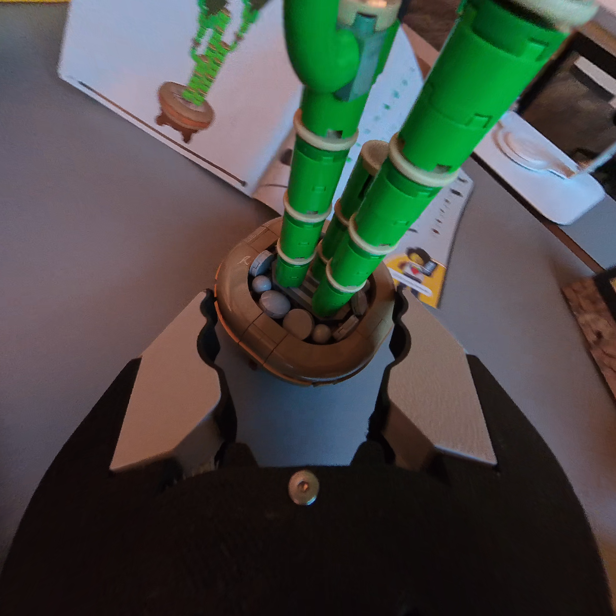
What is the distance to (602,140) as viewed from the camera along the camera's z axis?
230.5 cm

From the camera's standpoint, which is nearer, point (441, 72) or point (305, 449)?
point (441, 72)

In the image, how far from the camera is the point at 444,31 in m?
2.576

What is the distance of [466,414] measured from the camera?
6.8cm

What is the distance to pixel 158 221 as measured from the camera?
0.195 metres

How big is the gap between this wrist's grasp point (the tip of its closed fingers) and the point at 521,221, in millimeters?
296

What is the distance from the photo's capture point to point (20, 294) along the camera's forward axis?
0.154 meters

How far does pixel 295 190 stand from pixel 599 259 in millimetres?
401

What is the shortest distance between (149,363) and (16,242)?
0.170 m

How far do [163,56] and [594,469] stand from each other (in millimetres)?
456

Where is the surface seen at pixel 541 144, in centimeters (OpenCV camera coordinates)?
(33.6, -23.6, 37.2)

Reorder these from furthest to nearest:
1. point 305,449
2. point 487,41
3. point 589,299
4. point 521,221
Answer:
point 521,221
point 589,299
point 305,449
point 487,41

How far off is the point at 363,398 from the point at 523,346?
0.513 feet

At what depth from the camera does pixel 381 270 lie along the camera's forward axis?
142mm

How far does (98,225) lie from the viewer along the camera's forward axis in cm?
18.3

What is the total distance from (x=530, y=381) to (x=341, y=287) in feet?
0.677

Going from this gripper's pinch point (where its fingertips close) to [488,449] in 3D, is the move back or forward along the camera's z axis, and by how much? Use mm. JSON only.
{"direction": "back", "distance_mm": 93}

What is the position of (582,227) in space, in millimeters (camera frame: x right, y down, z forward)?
(336, -98, 316)

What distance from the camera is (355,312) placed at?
0.431ft

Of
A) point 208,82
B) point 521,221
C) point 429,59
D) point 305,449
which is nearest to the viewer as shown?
point 305,449

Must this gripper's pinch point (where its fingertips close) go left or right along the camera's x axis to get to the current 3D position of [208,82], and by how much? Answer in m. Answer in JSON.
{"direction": "left", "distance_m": 0.080}

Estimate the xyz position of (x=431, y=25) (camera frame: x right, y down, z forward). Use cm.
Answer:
(123.7, -283.0, 258.6)

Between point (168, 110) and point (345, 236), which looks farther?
point (168, 110)

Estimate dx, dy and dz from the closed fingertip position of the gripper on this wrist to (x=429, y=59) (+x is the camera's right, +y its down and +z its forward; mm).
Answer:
(205, -401, 278)

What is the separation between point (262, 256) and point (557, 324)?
0.911ft

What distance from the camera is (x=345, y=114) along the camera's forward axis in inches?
2.39

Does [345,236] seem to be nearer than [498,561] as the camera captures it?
No
